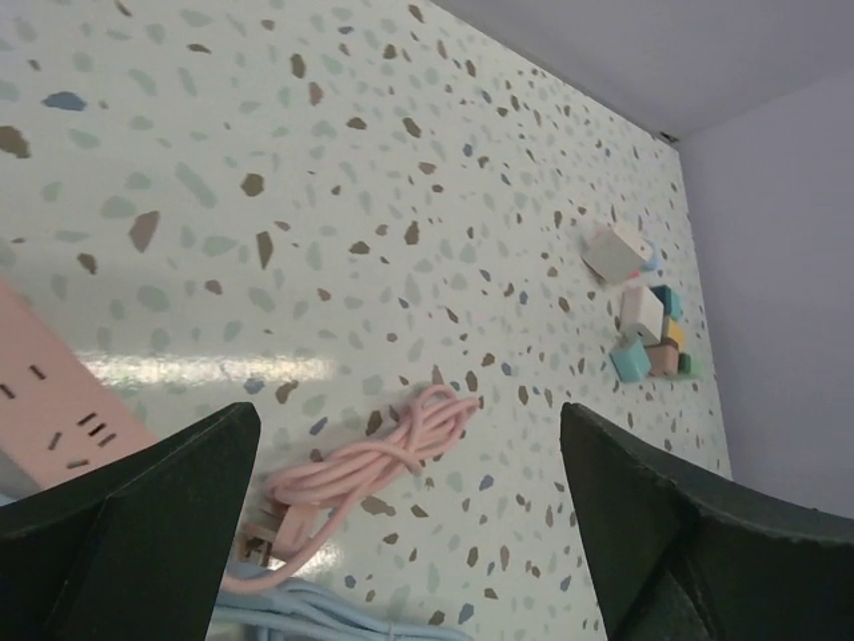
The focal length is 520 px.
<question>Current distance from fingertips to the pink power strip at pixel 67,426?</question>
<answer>Around 17.2 centimetres, I'd say.</answer>
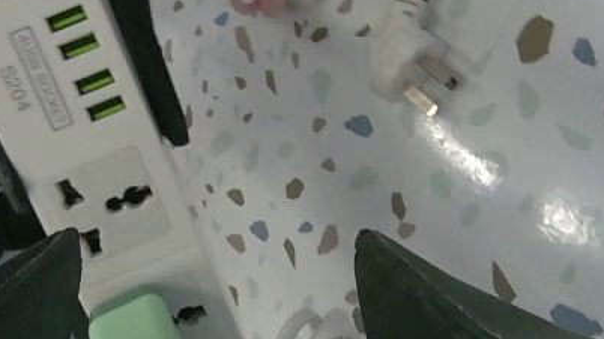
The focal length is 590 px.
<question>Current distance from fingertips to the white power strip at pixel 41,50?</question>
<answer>Around 8.9 centimetres, I'd say.</answer>
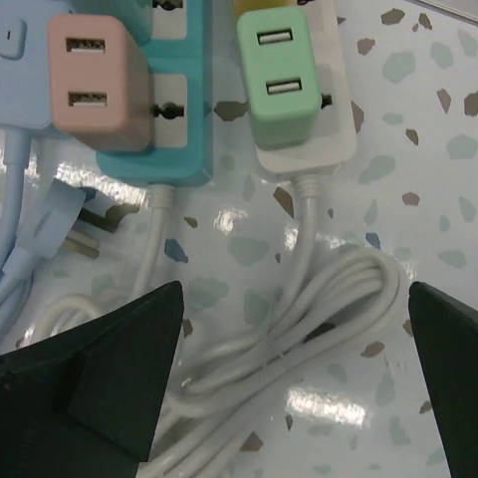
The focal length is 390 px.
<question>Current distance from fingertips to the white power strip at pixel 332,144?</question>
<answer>Around 7.8 centimetres, I'd say.</answer>
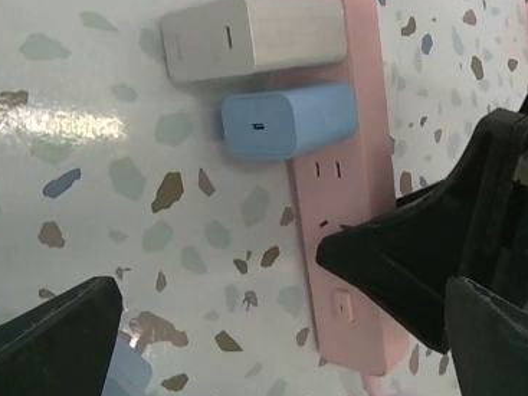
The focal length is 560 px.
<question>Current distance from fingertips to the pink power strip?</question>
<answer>Around 12.2 centimetres, I'd say.</answer>
